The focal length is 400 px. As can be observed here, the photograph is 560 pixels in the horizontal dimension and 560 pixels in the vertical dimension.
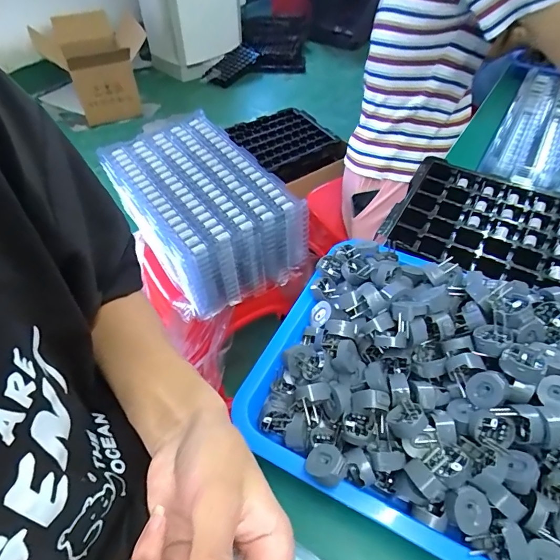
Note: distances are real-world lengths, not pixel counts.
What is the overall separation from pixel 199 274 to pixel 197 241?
5.3 centimetres

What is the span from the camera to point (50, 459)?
0.714 feet

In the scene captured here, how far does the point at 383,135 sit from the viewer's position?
750 mm

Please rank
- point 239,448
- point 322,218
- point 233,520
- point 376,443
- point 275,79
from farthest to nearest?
point 275,79 > point 322,218 > point 376,443 > point 239,448 > point 233,520

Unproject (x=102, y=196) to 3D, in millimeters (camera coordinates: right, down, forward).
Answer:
(-142, -67, 320)

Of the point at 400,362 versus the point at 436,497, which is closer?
the point at 436,497

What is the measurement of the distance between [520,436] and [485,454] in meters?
0.030

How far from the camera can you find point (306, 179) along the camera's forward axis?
1.119m

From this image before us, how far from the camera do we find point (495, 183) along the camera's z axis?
0.523 m

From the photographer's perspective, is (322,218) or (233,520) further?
(322,218)

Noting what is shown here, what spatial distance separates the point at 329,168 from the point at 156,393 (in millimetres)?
902

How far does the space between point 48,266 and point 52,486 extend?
0.122 metres

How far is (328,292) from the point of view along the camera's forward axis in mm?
402

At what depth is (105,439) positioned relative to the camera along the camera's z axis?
309 millimetres

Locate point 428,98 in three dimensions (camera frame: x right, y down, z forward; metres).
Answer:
(0.258, -0.315, 0.693)

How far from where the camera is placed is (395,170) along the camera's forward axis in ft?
2.493

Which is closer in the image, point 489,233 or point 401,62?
point 489,233

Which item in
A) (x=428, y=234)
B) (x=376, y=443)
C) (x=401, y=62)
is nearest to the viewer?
(x=376, y=443)

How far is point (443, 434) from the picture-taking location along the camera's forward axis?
296mm

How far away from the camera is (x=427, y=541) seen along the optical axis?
0.881ft

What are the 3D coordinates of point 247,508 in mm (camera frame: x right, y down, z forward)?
(-17, 118, 206)

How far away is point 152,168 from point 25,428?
0.631 meters

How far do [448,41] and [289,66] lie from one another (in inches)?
83.04
